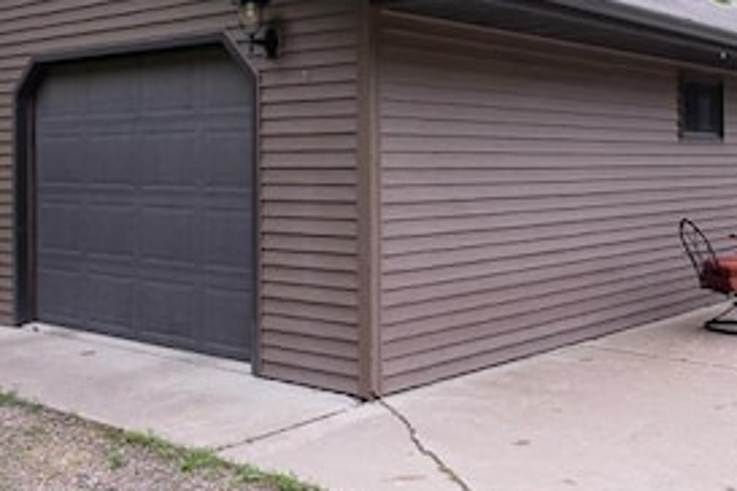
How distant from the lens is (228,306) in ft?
19.8

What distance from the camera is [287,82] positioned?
5.43 m

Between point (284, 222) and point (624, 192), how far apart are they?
3.26m

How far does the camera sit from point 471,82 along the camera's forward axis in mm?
5848

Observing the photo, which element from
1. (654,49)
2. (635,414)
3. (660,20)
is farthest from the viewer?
(654,49)

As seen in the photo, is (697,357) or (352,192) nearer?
(352,192)

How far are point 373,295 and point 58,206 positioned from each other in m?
3.13

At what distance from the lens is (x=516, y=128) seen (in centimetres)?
628

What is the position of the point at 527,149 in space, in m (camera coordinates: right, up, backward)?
(1.05, 0.65, -6.40)

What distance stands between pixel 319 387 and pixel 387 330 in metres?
0.51

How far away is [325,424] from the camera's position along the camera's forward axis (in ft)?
15.6

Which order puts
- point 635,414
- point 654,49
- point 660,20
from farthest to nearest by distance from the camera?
point 654,49, point 660,20, point 635,414

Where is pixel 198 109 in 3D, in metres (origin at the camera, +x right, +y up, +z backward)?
(-1.13, 0.91, -6.10)

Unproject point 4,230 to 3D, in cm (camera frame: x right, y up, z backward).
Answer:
(-294, 12, -729)

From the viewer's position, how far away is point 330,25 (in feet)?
17.0

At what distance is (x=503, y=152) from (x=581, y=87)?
116 cm

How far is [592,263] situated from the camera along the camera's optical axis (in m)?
7.22

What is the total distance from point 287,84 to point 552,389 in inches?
90.0

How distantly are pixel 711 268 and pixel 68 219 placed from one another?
475cm

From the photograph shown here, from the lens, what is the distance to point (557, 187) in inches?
266

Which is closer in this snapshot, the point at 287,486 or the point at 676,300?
the point at 287,486

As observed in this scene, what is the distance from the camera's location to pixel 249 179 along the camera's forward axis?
580 centimetres

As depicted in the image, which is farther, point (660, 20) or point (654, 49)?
point (654, 49)
